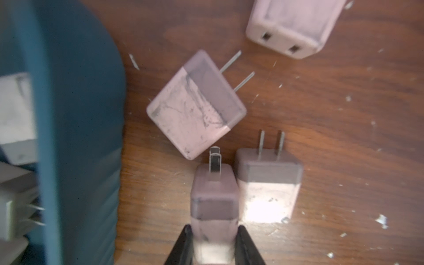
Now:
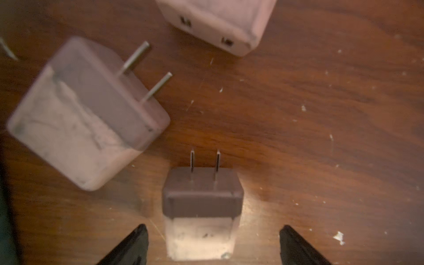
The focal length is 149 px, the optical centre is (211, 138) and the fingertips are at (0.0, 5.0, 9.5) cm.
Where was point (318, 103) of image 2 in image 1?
[362, 94]
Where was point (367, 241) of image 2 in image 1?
[410, 226]
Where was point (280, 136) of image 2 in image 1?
[327, 123]
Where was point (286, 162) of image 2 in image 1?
[332, 145]
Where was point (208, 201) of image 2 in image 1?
[276, 169]
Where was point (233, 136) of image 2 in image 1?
[287, 123]
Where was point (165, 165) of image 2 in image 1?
[231, 147]
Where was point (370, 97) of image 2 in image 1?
[409, 87]
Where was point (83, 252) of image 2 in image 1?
[157, 221]
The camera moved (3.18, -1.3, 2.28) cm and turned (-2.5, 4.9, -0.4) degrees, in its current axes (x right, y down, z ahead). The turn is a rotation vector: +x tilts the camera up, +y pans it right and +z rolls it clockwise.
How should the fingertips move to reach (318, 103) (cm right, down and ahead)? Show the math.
In image 1: (362, 94)
Lens distortion: small
With the camera's turn undone = (362, 94) rotated by (2.5, -4.9, 0.4) degrees = (340, 92)
Disparity in x = 340 - 318 = 22 px
Pixels from centre = 340 - 211 = 129 px
Depth = (focal length × move right - pixels from centre × move ahead) / disparity = (149 × 3.18 - 129 × 2.28) / 22 = (473.82 - 294.12) / 22 = 179.7 / 22 = 8.2 cm
Right of the camera = (x - centre x) × depth / focal length = (318 - 211) × 8.2 / 149 = 5.9 cm
Down from the camera = (y - centre y) × depth / focal length = (103 - 138) × 8.2 / 149 = -1.9 cm
From the fingertips = (right, down, depth) - fingertips = (5.9, -1.9, 8.2) - (0.0, 5.0, 9.5) = (5.9, -6.9, -1.3) cm
Between the fingers? no
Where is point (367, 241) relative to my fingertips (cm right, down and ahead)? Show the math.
In image 1: (410, 226)
Lens distortion: small
With the camera's turn undone = (410, 226) rotated by (2.5, -4.9, 0.4) degrees = (374, 211)
Disparity in y = 211 - 241 = -30 px
Pixels from centre = 211 - 138 = 73 px
Depth = (focal length × move down - pixels from centre × move ahead) / disparity = (149 × (-1.3) - 73 × 2.28) / (-30) = (-193.7 - 166.44) / (-30) = -360.14 / (-30) = 12.0 cm
Right of the camera ≈ 12.7 cm
Down from the camera ≈ 7.8 cm
From the fingertips = (right, down, depth) - fingertips = (12.7, 7.8, 12.0) - (0.0, 5.0, 9.5) = (12.7, 2.8, 2.5) cm
Between the fingers? no
